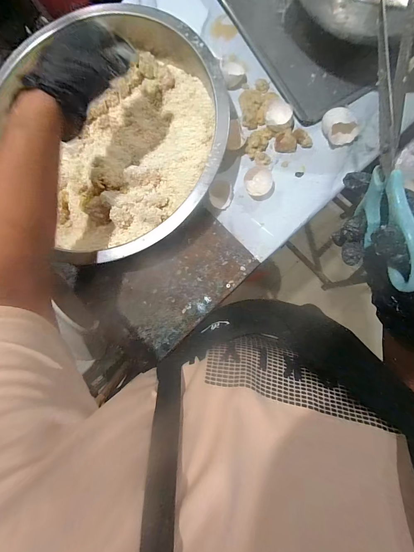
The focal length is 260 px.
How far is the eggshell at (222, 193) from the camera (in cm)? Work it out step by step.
Edge pixels: (220, 179), (220, 210)
Actual size: about 4.7 cm
Size in pixels = 210 - 179 = 31 px
Depth = focal length * actual size / size in pixels = 260 * 4.7 / 31 = 39.4 cm
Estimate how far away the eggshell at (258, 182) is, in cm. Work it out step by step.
Edge pixels: (257, 166), (257, 198)
Actual size: about 4.9 cm
Size in pixels = 198 - 166 = 32 px
Depth = focal length * actual size / size in pixels = 260 * 4.9 / 32 = 39.8 cm
